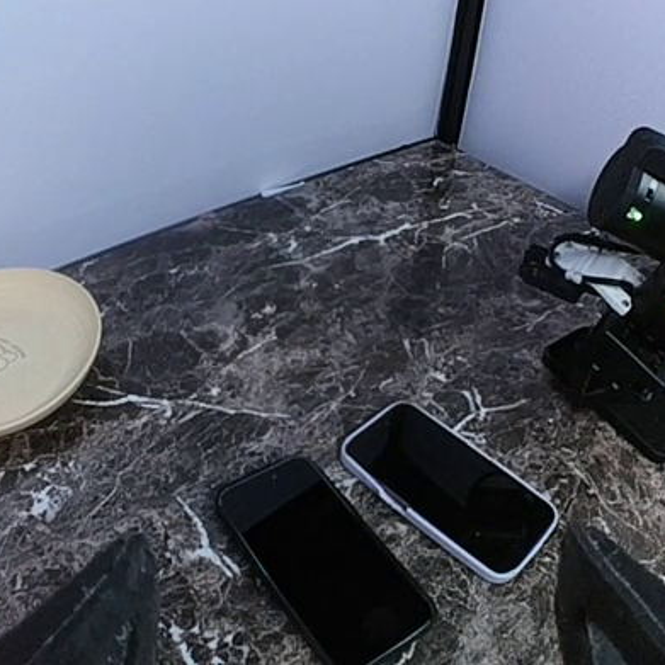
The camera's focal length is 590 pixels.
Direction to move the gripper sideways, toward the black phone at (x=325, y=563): left.
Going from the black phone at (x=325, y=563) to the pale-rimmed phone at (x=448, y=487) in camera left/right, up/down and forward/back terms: 8.2 cm to the right, 3.0 cm up and 5.0 cm forward.
